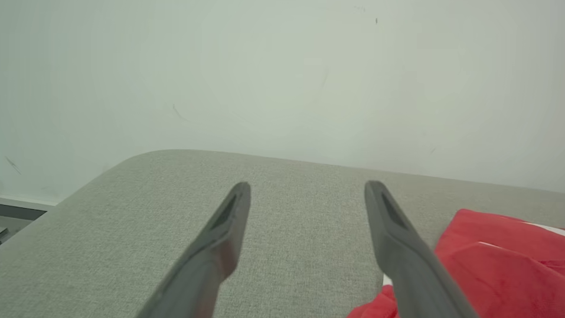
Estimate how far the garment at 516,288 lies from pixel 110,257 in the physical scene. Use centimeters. 34.0 centimeters
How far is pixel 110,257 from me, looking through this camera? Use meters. 0.271 meters
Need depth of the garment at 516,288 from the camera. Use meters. 0.178 meters
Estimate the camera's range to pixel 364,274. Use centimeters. 25.3 centimeters
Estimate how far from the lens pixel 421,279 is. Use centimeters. 6.6 centimeters
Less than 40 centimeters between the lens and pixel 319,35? no
